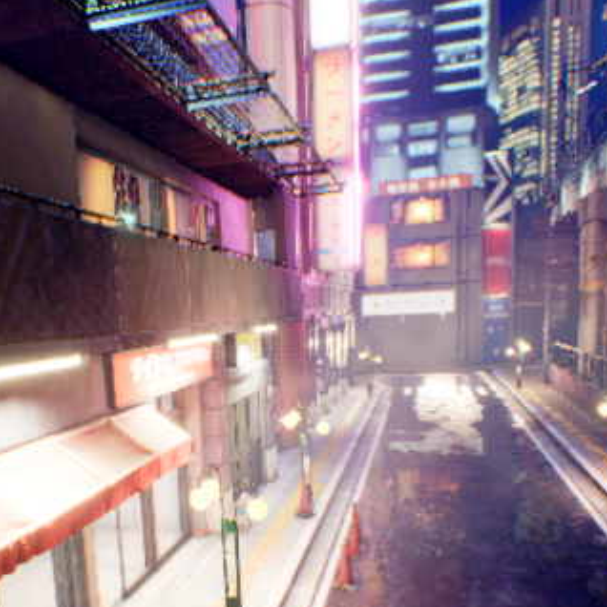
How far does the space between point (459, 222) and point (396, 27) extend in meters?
37.4

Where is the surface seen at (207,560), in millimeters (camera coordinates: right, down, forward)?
(-1768, 4738, 10535)

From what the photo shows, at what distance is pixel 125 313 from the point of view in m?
6.25

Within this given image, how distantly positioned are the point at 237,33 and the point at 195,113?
11532 millimetres

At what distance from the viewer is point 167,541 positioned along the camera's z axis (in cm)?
1150

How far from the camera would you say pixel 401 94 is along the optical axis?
72.1m

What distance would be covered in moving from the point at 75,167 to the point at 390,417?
799 inches

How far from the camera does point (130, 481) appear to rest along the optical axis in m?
6.75

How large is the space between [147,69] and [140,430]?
175 inches

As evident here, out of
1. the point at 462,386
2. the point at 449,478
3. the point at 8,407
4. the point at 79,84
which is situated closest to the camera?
the point at 8,407

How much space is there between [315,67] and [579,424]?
594 inches

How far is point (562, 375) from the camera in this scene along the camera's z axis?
29.8 metres

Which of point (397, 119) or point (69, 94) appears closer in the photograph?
point (69, 94)

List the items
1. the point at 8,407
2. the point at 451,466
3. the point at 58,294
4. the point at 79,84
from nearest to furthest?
the point at 58,294 < the point at 8,407 < the point at 79,84 < the point at 451,466

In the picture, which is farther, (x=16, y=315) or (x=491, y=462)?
(x=491, y=462)

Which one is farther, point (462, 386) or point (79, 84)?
point (462, 386)

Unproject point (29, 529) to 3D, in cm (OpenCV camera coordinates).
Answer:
(-237, 195, 483)

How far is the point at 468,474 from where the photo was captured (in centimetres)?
1685

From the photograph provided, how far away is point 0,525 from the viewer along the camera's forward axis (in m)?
4.81

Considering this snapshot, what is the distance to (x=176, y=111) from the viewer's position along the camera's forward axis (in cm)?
887

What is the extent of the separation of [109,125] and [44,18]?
3.09m

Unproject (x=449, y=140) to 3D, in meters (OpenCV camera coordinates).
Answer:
(15.09, -16.60, 71.13)

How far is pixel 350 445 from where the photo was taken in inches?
780
